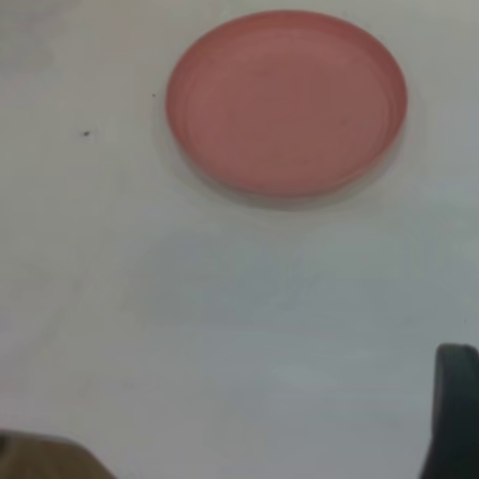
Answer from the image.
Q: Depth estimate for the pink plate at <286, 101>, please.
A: It's about 56.2 cm away.
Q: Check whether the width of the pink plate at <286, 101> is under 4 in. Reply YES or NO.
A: NO
